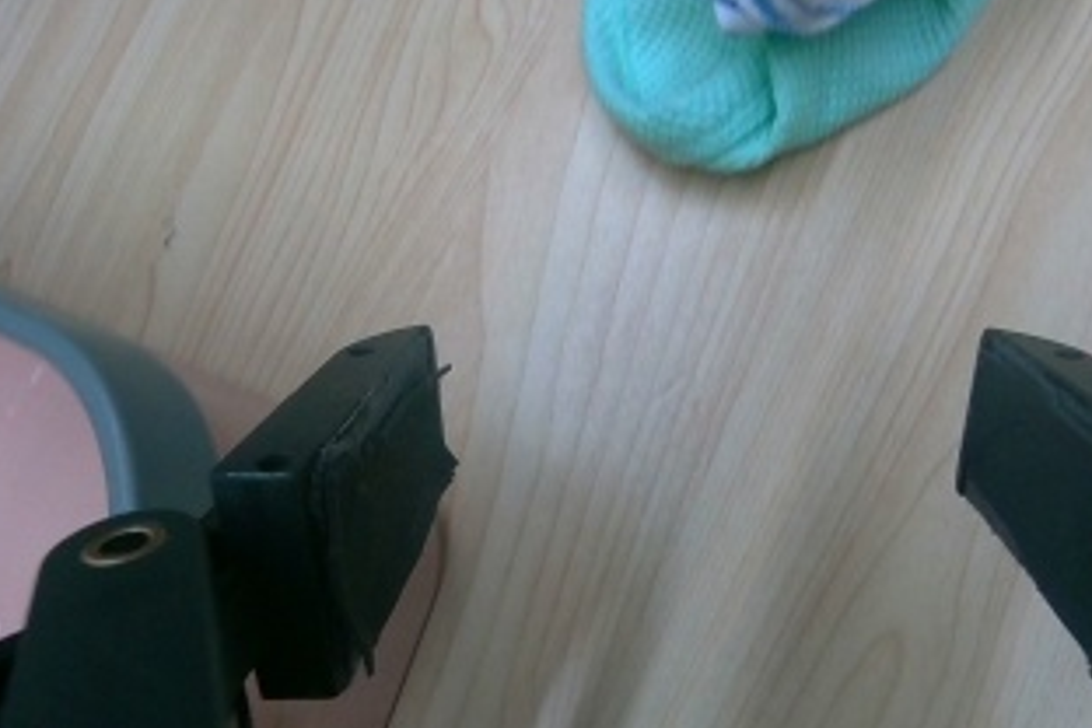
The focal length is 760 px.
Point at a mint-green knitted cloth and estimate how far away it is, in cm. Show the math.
Pixel: (722, 99)
Edge pixels: (589, 70), (936, 70)
Span in the image = 936 - 589 = 347 px
Physical span ~ 7.9 cm
Depth = focal length * physical span / span in the image = 760 * 7.9 / 347 = 17.3 cm
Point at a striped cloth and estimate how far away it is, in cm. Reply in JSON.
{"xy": [803, 12], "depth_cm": 14.0}
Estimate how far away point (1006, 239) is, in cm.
15.6
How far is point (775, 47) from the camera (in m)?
0.154
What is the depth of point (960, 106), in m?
0.164
